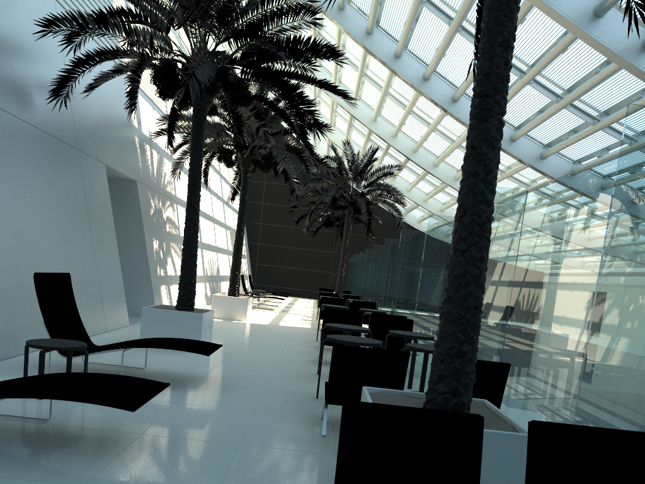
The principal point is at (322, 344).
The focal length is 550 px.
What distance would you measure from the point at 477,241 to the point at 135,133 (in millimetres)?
11868

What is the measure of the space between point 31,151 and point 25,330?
2763 millimetres

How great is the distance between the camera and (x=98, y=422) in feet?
15.6

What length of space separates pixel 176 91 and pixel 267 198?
25.1 m

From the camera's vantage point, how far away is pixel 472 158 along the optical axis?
12.2 feet

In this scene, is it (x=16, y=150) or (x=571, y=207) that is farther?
(x=16, y=150)

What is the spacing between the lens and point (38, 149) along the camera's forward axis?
8.31 meters

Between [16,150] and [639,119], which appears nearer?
[639,119]

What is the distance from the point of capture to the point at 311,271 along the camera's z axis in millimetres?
33920

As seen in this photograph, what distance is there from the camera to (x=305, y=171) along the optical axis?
14320mm

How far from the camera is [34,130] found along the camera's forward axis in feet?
27.1

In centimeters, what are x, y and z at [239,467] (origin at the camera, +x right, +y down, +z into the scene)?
(-62, 92, 409)

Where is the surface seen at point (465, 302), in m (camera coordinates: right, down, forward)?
(0.98, -0.28, 3.75)

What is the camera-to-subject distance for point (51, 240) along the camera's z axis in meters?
8.43

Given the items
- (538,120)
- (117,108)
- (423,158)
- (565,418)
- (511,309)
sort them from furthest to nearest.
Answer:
(423,158) > (538,120) > (117,108) > (511,309) > (565,418)

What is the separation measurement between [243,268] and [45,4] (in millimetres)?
21301

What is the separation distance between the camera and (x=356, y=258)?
25719 millimetres

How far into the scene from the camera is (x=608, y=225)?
128 inches

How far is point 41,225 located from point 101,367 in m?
2.70

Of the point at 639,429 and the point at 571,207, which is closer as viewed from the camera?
the point at 639,429

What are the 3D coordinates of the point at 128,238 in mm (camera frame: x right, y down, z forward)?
(-4646, -2526, 13131)

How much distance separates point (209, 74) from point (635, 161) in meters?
6.10

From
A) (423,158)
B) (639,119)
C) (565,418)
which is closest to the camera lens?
(639,119)
